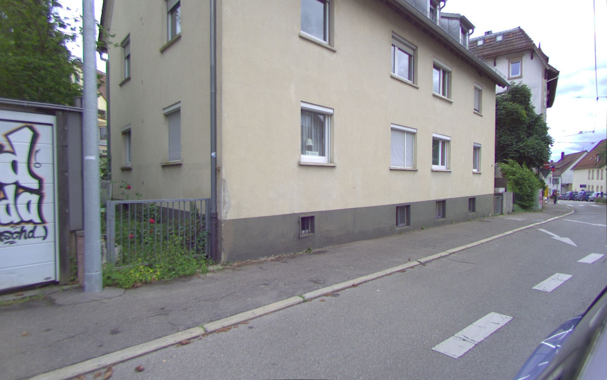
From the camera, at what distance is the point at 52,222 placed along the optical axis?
4.41 metres

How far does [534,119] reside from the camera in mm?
23860

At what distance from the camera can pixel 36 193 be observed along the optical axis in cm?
427

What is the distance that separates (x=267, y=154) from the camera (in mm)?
6649

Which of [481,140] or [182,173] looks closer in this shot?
[182,173]

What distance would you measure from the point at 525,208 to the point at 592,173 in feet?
208

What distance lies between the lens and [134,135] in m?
9.94

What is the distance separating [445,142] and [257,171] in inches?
398

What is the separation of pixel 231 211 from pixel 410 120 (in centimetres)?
742

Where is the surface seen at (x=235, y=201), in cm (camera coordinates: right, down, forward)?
(-126, 29, 615)

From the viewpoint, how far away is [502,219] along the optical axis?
15.1 meters

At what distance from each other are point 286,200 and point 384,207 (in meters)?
3.98

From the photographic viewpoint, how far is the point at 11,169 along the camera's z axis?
4.10 meters

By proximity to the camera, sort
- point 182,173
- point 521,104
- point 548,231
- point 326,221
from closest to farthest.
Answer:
1. point 182,173
2. point 326,221
3. point 548,231
4. point 521,104

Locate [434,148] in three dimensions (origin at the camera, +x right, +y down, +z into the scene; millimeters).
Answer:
(5187, -1416, 12076)

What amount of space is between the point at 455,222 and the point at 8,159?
14279 mm

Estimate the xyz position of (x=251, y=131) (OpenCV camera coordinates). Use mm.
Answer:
(-975, -1065, 6364)

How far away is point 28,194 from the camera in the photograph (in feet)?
13.9

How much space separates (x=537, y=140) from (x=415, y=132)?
1739 centimetres

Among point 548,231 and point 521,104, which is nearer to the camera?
point 548,231

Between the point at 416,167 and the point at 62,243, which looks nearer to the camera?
the point at 62,243

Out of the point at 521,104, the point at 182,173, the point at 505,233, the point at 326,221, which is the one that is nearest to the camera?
the point at 182,173

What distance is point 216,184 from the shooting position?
600 cm
